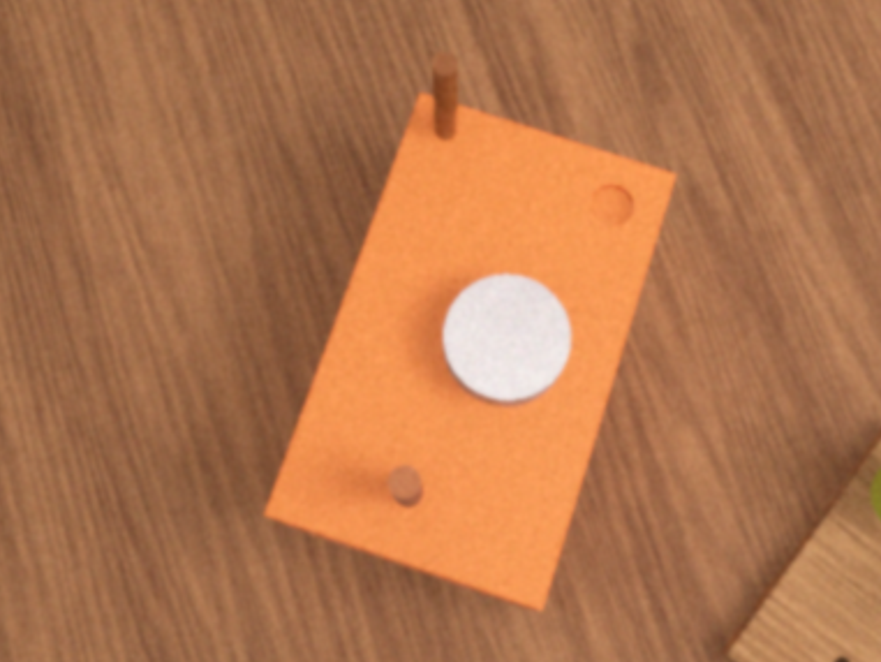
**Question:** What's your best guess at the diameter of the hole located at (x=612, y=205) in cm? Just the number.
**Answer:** 1.3

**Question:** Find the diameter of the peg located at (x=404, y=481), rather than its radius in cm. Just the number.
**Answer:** 0.9

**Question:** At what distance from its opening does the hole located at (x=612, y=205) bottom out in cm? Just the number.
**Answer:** 0.3

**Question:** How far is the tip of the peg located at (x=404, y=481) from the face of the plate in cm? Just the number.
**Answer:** 3.4

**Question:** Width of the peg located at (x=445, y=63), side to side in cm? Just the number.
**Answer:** 0.7

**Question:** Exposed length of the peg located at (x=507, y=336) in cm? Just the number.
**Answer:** 1.5

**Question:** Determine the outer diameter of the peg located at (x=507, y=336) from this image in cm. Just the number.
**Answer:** 3.6

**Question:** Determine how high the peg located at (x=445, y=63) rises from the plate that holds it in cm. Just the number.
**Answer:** 5.1

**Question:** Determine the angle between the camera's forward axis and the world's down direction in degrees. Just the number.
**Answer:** 12

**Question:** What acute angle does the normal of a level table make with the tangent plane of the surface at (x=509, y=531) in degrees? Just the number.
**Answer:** 90

